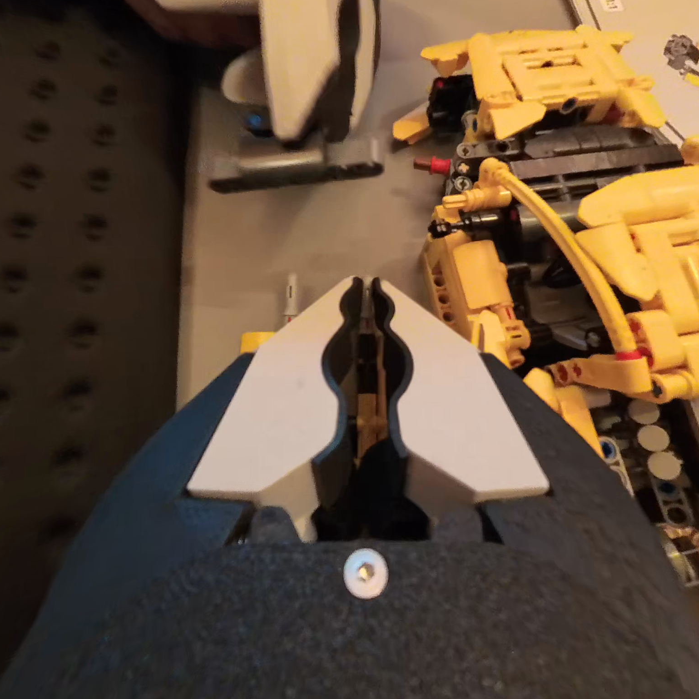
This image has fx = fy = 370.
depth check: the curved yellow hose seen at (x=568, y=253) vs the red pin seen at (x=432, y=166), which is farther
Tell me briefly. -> The red pin, by depth.
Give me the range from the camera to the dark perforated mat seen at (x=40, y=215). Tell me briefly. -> Somewhere near 0.143 meters.
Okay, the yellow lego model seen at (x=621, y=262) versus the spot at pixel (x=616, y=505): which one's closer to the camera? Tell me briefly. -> the spot at pixel (x=616, y=505)
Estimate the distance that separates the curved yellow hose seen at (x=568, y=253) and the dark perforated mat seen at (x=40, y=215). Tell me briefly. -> 0.185 meters
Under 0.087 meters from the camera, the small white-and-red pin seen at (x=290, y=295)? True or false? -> false
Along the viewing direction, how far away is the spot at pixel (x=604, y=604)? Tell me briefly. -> 0.048 meters.
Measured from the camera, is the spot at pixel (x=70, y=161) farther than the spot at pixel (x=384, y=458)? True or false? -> true
